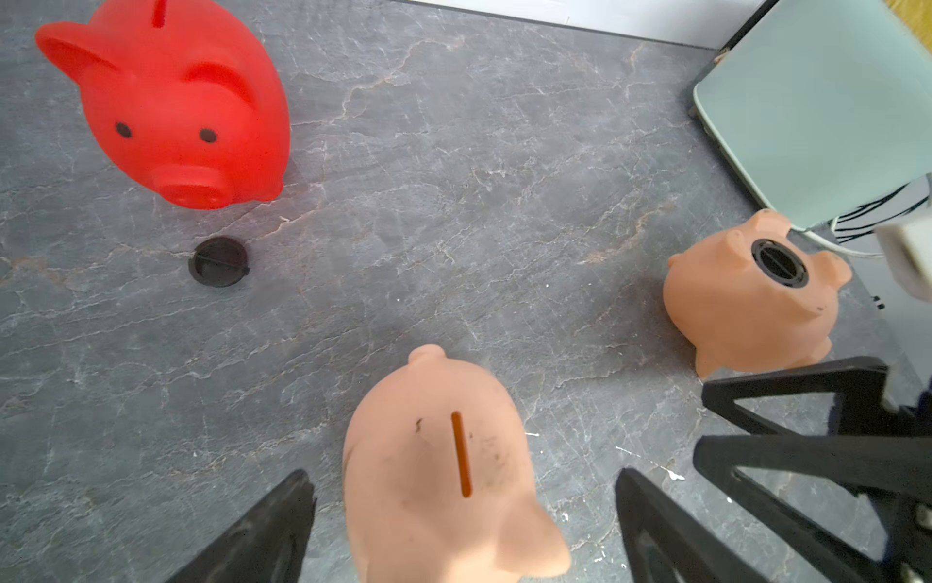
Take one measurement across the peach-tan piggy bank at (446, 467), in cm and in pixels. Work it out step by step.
True span: about 8.7 cm
Endpoints: (343, 485), (528, 453)
Span in the image = sqrt((528 - 343)^2 + (485 - 453)^2) = 188 px
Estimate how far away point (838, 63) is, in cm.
32.2
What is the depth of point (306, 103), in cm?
29.9
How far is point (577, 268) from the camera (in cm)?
31.8
